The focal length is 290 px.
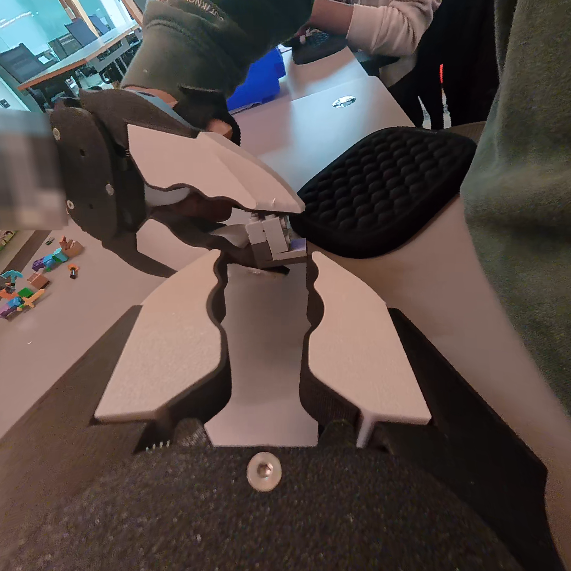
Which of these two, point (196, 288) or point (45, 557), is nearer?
point (45, 557)

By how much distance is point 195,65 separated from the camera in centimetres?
19.7

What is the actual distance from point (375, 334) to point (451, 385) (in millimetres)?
22

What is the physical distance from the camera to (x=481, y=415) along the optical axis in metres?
0.067

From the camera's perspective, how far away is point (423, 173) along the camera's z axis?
0.262m

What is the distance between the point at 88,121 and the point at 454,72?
0.982m

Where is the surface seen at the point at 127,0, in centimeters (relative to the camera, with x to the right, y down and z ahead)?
(-40.9, -73.5, 68.2)

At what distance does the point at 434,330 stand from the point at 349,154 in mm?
213

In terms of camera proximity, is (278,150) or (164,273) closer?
(164,273)

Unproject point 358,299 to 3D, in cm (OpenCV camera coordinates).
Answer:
(2.4, 0.4, 9.8)

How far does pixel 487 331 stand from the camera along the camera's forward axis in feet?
0.619

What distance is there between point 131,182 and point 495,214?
0.735 ft

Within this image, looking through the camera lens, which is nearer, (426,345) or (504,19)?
(426,345)

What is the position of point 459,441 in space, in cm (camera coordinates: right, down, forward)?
(3.5, 3.1, 6.1)

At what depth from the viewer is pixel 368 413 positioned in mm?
65

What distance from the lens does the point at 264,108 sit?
521 millimetres

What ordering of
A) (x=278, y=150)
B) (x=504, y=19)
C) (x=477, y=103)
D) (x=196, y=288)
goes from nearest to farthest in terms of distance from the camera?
(x=196, y=288) < (x=504, y=19) < (x=278, y=150) < (x=477, y=103)

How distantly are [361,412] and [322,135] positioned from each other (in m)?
0.412

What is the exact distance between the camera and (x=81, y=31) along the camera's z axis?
332.3 cm

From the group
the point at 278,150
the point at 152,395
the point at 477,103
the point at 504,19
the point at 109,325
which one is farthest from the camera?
the point at 477,103

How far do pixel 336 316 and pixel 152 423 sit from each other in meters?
0.056

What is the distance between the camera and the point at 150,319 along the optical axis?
3.31 inches

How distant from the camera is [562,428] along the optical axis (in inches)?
6.01
